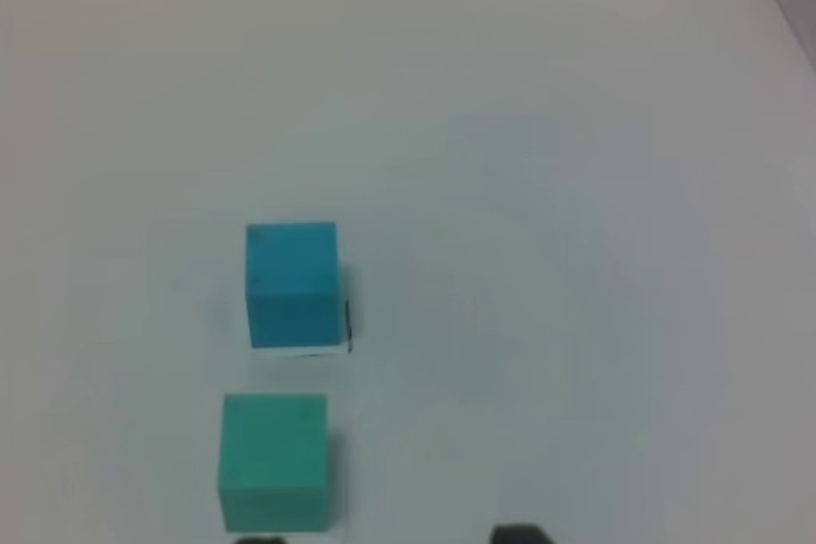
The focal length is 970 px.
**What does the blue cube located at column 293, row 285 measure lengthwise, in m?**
0.055 m

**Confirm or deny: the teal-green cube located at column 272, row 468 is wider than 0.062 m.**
Nope

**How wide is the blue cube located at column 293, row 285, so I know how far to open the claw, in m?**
0.039 m

